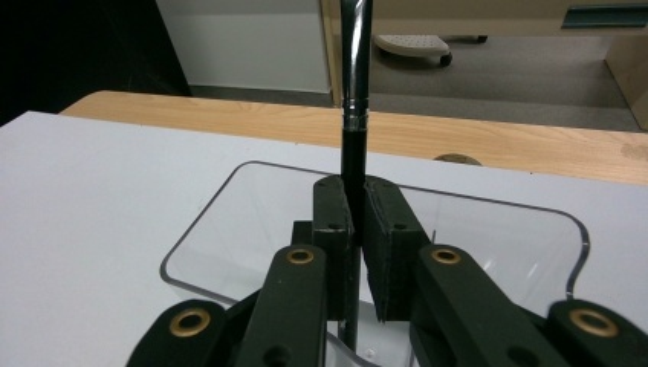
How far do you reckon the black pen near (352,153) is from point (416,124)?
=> 286 mm.
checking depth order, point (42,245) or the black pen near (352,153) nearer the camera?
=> The black pen near (352,153).
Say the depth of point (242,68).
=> 1502 mm.
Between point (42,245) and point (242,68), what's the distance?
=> 1372 mm.
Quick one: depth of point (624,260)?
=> 198 mm.
